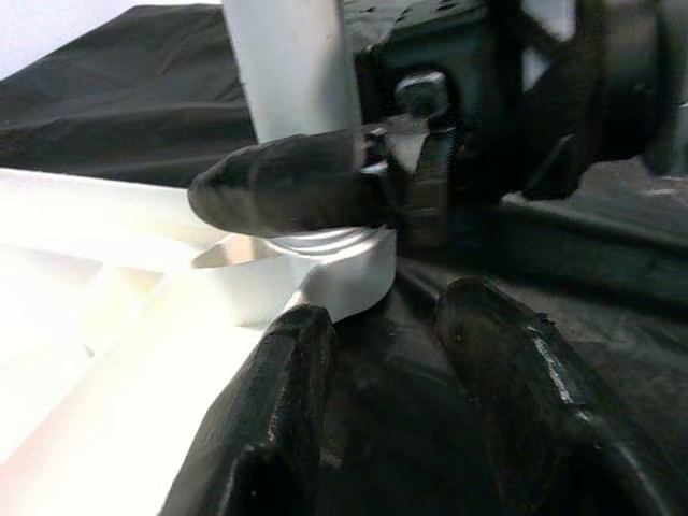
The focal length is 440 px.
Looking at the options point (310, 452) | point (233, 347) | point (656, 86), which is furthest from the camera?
point (233, 347)

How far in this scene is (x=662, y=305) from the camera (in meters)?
0.190

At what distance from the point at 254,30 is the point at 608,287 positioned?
0.182 metres

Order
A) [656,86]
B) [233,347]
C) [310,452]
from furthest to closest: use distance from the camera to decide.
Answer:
[233,347] → [656,86] → [310,452]

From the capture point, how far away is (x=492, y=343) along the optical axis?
0.075 m

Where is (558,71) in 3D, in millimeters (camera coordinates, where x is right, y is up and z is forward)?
(47, 42, 97)

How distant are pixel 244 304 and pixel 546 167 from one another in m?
0.126

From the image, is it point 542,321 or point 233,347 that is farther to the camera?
point 233,347

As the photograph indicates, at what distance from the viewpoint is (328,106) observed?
0.139 meters

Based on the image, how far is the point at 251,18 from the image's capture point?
0.426 feet

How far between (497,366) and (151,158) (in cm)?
30.8

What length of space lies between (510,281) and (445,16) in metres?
0.132

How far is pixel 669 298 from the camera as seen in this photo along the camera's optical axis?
0.192 meters

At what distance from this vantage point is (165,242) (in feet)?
0.705

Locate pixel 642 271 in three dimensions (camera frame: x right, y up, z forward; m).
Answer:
(0.137, -0.007, 0.203)

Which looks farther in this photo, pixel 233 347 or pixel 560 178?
pixel 233 347

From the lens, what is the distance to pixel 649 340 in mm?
181

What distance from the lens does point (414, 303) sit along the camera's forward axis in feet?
0.681

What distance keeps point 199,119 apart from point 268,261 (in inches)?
8.91

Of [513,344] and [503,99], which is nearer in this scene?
[513,344]

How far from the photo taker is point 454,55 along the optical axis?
10.9 cm

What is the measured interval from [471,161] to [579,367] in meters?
0.061

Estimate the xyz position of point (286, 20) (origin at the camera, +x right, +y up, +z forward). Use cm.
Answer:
(-1.8, 6.9, 12.7)
